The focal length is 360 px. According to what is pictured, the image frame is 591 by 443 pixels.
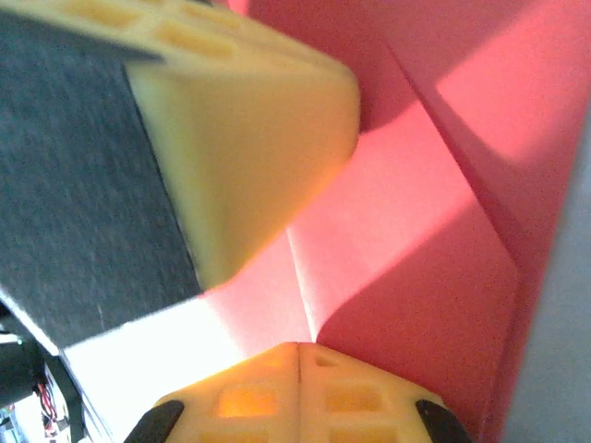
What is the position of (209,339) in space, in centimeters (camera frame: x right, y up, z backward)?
(-3.1, -4.1, -12.9)

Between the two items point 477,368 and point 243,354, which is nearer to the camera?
point 477,368

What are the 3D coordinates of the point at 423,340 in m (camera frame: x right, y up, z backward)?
(0.025, -0.023, -0.071)

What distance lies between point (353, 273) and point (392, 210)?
1.8cm

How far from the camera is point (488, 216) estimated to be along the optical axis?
5.9cm

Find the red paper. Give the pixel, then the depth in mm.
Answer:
(416, 240), 68 mm

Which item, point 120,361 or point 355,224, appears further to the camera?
point 120,361

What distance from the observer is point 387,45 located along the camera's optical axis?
64 mm

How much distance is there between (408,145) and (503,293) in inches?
1.17

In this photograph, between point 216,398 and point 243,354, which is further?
point 243,354

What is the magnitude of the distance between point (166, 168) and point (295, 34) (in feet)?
0.168

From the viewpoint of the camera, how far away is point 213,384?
0.070 metres

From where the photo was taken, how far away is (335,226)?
0.080 metres

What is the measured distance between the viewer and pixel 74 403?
0.298m

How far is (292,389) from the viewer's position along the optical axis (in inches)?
2.68

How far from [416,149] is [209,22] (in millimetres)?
42

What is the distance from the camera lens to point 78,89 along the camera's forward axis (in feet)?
0.122

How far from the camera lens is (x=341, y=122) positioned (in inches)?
2.42
